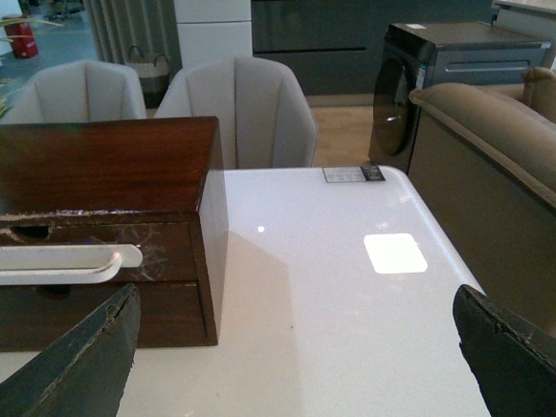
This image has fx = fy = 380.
- Relative to where the hand is now, is the drawer at [173, 250] left or right?
- Left
- how much further does the gripper need to advance to be level with the drawer at [173, 250]
- 24.5 cm
